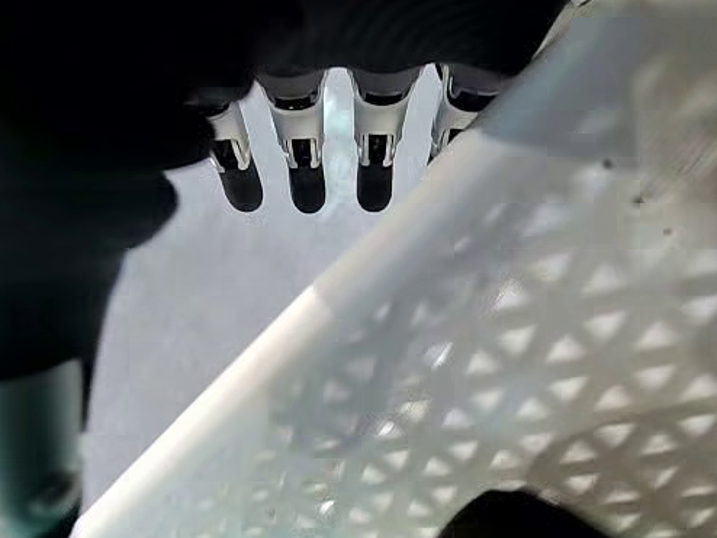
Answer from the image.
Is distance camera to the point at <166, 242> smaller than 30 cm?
no
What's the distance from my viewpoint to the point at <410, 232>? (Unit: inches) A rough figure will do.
Estimated at 4 in.
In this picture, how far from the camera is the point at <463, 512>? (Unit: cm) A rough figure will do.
The point at <463, 512> sits about 10 cm away.
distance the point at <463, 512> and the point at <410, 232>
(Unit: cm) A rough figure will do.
Estimated: 6 cm.
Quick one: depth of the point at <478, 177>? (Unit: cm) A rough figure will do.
I'd estimate 9 cm.
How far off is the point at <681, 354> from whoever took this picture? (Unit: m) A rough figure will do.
About 0.08 m from the camera.
